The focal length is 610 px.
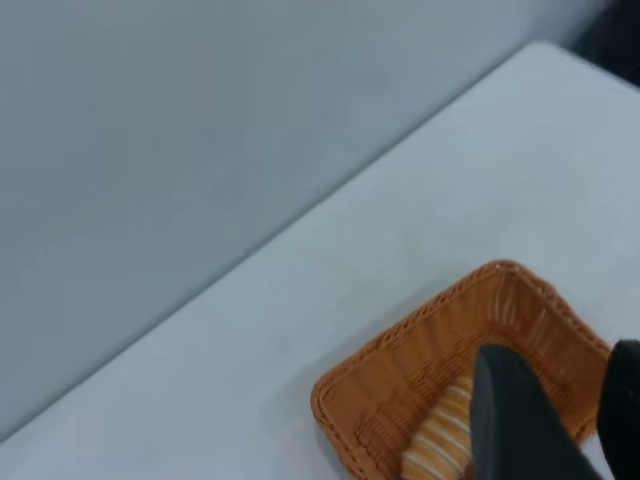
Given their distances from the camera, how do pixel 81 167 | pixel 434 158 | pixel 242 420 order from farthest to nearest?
pixel 434 158 → pixel 242 420 → pixel 81 167

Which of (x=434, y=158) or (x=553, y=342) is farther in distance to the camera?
(x=434, y=158)

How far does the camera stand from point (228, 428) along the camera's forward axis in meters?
0.736

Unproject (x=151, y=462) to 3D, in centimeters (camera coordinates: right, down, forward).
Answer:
(-20.5, 25.2, 72.3)

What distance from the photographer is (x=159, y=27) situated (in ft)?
1.861

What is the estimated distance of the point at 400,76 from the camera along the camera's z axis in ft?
2.860

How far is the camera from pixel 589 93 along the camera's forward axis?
977 millimetres

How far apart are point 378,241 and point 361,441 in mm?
291

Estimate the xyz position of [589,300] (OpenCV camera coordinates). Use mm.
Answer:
(330, 67, 776)

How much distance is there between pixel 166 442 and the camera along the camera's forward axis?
2.415 ft

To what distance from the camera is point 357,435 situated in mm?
690

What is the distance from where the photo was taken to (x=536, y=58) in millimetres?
1039

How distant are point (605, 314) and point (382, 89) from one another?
0.417 metres

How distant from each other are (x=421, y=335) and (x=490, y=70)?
54.9cm

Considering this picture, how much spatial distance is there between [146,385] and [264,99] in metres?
0.391

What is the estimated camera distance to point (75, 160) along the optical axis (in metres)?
0.600

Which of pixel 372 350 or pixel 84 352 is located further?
pixel 84 352

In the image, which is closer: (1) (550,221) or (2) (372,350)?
(2) (372,350)

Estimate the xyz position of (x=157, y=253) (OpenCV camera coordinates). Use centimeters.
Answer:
(-21.7, 0.8, 78.9)

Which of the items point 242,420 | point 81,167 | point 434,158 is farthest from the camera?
point 434,158

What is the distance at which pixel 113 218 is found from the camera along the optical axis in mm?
685

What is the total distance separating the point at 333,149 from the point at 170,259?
10.81 inches

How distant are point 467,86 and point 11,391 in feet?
2.636
